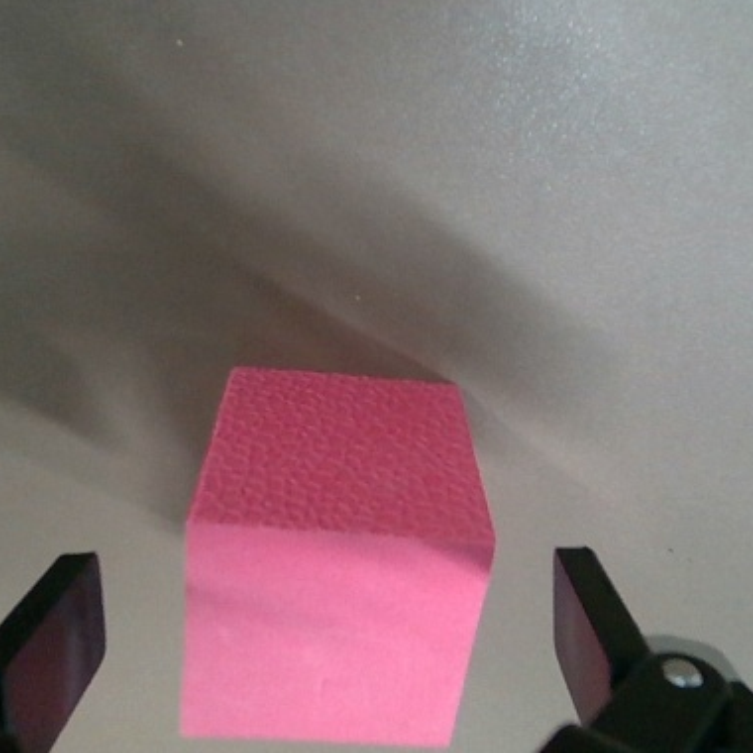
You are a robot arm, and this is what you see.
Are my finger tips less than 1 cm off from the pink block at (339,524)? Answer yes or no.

no

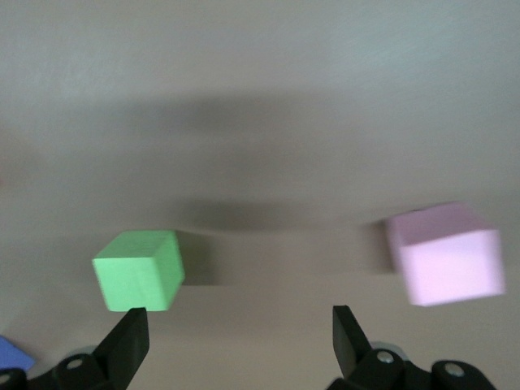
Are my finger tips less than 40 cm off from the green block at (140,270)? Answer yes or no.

yes

